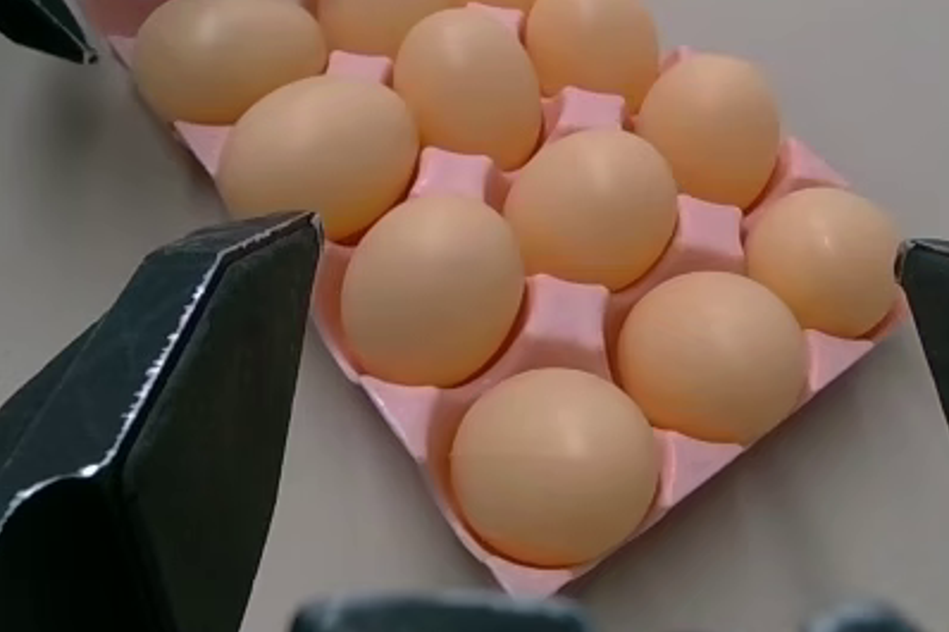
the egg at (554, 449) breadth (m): 0.039
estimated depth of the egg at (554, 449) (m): 0.179
